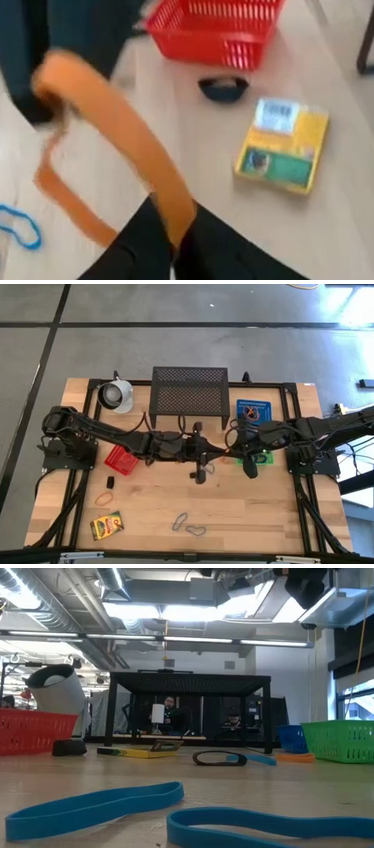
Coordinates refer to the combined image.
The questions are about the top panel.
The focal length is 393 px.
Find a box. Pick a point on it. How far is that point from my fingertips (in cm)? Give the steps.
Where the fingertips would meet: at (174, 211), depth ≈ 10.9 cm
Box: at (282, 144), depth ≈ 38.6 cm
Forward = object depth − fingertip depth = 38.6 − 10.9 = 27.7 cm
Right of the fingertips ≈ 13.4 cm
Down from the fingertips ≈ -1.9 cm
Distance = √(forward² + right² + down²) = √(27.7² + 13.4² + (-1.9)²) = 30.8 cm
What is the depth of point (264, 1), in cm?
48.7
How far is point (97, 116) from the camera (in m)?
0.06
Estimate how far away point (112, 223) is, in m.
0.39
